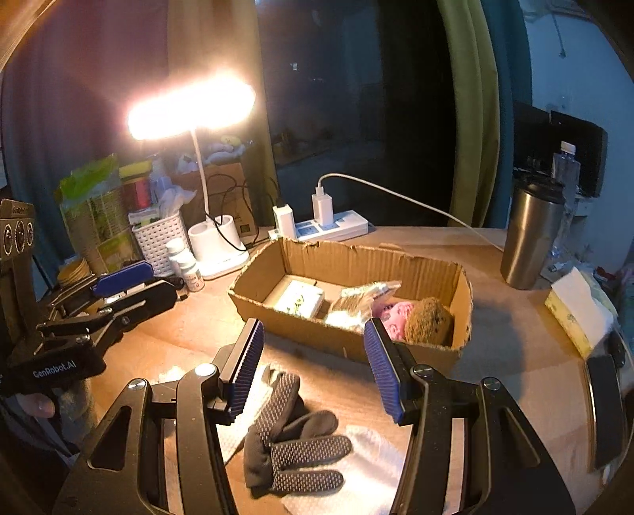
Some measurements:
When the spot at pixel (356, 76) and the spot at pixel (111, 233) are compared by distance to the camera, the closer is the spot at pixel (111, 233).
Between the spot at pixel (342, 60) and the spot at pixel (264, 445), the distance is 891 millimeters.
Looking through the camera, the spot at pixel (486, 309) is about 271 millimeters away.
Given the spot at pixel (342, 60) and the spot at pixel (264, 445), the farther one from the lens is the spot at pixel (342, 60).
